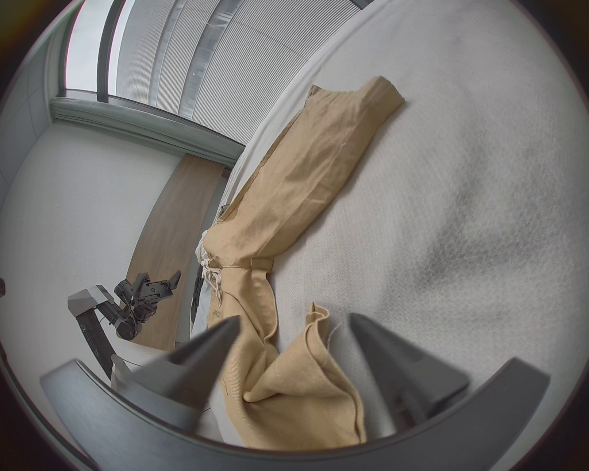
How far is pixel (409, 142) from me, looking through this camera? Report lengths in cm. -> 6.9 centimetres
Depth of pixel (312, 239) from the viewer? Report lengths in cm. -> 12.2 centimetres
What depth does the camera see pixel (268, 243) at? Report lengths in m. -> 0.145 metres
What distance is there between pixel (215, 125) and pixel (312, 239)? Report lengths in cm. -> 147.4 centimetres
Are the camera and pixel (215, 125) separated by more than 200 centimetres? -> No
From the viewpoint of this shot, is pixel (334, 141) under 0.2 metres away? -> Yes
